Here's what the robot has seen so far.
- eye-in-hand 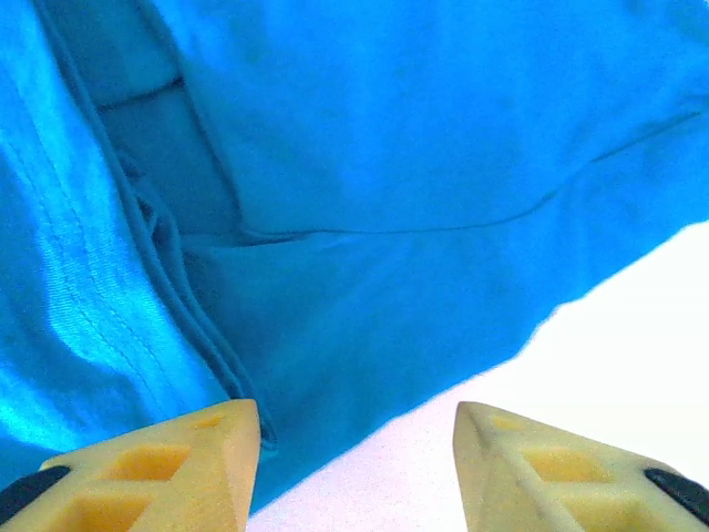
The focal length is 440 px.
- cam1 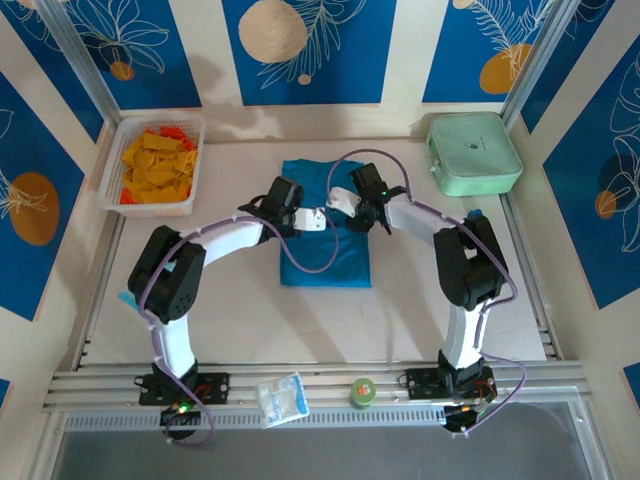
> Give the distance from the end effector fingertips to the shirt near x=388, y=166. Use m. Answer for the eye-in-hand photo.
0.081
